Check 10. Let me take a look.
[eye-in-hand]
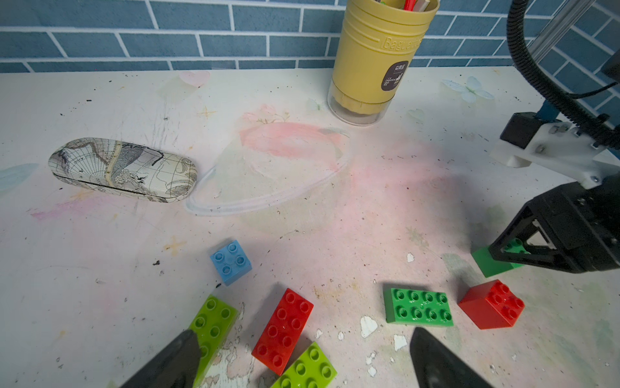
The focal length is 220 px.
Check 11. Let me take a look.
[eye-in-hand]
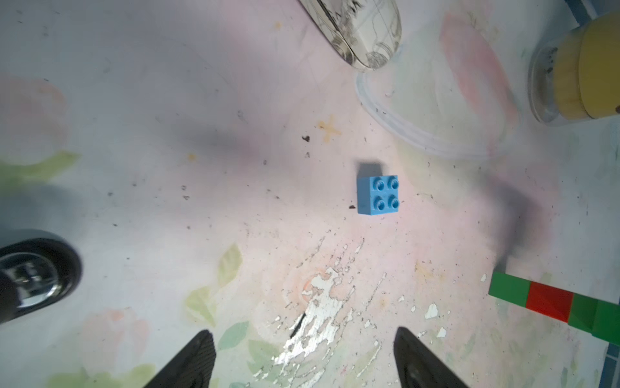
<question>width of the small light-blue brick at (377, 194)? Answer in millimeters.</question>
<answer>38</answer>
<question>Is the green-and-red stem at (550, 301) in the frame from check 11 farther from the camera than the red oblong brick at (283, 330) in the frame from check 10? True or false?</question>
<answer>True.</answer>
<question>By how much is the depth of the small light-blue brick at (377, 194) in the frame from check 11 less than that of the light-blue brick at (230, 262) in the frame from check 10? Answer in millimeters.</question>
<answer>36</answer>
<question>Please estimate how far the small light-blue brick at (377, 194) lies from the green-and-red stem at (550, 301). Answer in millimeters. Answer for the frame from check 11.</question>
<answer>241</answer>
